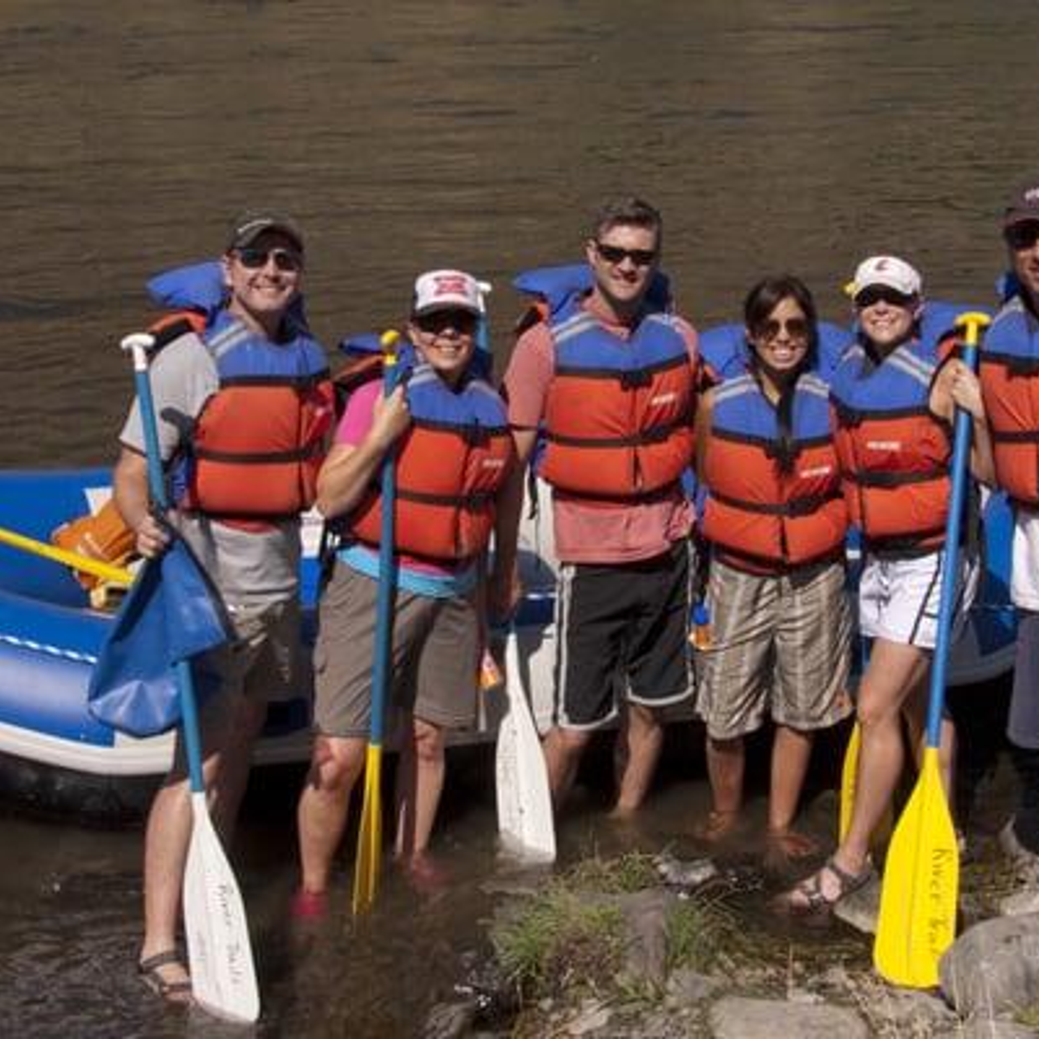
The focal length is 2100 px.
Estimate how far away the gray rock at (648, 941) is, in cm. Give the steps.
Edges: (648, 889), (648, 990)
True size: about 22.6 cm
Size in pixels = 990 - 889 = 101 px
Distance from the camera = focal length * true size / size in pixels = 2100 * 22.6 / 101 = 469.9 cm
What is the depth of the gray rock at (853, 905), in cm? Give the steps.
Edges: (870, 875), (869, 935)
True size: about 14.5 cm
Size in pixels = sqrt((870 - 869)^2 + (935 - 875)^2) = 60 px
Distance from the camera = focal length * true size / size in pixels = 2100 * 14.5 / 60 = 507.5 cm
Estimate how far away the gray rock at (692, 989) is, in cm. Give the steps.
Edges: (667, 981), (724, 989)
True size: about 12.6 cm
Size in pixels = sqrt((724 - 667)^2 + (989 - 981)^2) = 58 px
Distance from the camera = focal length * true size / size in pixels = 2100 * 12.6 / 58 = 456.2 cm
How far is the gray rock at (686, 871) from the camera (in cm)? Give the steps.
Edges: (653, 864), (720, 874)
True size: about 17.4 cm
Size in pixels = sqrt((720 - 653)^2 + (874 - 864)^2) = 68 px
Distance from the camera = focal length * true size / size in pixels = 2100 * 17.4 / 68 = 537.4 cm
